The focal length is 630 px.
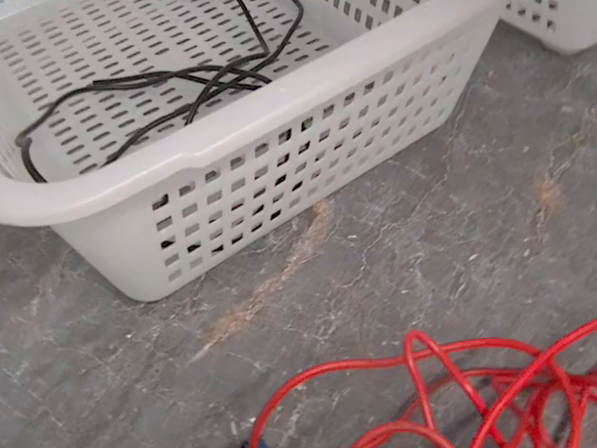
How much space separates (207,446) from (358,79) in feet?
0.458

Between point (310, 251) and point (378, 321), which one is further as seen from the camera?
point (310, 251)

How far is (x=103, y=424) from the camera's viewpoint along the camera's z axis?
0.815 ft

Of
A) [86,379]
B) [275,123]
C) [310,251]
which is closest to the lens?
[275,123]

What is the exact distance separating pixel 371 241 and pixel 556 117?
0.130 metres

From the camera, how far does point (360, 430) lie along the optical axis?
23.9 centimetres

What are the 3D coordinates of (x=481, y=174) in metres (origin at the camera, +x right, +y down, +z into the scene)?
(0.093, -0.024, 0.319)

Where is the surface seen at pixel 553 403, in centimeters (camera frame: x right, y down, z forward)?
(9.7, 6.4, 24.0)

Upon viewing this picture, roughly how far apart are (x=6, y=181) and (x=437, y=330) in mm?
174

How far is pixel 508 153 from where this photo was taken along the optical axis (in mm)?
328

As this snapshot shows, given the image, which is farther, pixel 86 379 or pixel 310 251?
pixel 310 251

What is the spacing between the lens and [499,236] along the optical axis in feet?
0.964

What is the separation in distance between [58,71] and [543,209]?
29.8 cm

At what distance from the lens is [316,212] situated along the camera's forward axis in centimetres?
31.1

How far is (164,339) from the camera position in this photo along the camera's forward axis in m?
0.271

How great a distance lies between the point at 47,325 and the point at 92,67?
0.586 feet

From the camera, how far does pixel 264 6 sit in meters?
0.425

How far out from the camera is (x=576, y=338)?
0.238 meters

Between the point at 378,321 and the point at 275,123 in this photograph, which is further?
the point at 378,321

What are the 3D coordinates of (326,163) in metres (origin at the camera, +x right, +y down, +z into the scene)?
(0.013, -0.025, 0.276)

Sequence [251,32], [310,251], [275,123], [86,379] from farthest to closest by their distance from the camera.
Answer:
[251,32] → [310,251] → [86,379] → [275,123]

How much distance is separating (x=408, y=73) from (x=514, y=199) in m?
0.090

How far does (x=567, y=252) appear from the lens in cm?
28.5
